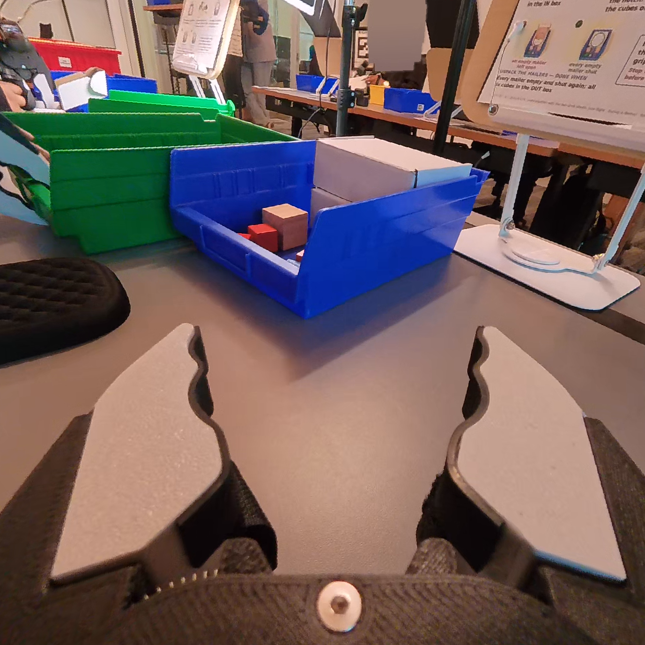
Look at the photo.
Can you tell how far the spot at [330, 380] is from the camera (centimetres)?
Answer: 27.8 cm
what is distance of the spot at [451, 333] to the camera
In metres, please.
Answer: 0.343 m
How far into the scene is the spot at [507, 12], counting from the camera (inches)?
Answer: 18.0 in
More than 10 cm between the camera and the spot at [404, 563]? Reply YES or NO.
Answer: YES
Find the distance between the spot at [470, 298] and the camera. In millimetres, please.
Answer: 403 mm
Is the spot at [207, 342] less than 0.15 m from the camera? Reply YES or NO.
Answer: NO
